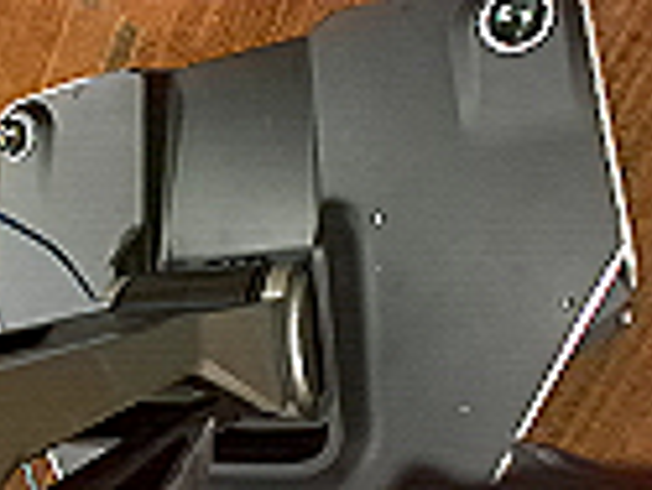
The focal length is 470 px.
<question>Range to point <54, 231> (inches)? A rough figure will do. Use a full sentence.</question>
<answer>Along the camera's viewing axis, point <54, 231> is 20 inches out.</answer>
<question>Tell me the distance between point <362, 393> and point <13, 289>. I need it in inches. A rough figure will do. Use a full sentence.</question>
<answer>Taking depth into account, point <362, 393> and point <13, 289> are 16 inches apart.</answer>
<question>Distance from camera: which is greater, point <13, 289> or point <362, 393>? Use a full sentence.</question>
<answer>Depth comparison of point <13, 289> and point <362, 393>: the farther is point <13, 289>.</answer>
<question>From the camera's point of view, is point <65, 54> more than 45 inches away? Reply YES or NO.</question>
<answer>NO</answer>
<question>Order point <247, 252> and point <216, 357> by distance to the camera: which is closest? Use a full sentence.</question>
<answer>Comparing how far point <247, 252> and point <216, 357> are from the camera, the nearer is point <216, 357>.</answer>
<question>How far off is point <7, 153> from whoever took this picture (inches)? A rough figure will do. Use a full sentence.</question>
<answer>The camera depth at point <7, 153> is 21 inches.</answer>
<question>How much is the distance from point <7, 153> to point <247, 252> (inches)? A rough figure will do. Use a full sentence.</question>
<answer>As the crow flies, point <7, 153> to point <247, 252> is 13 inches.</answer>
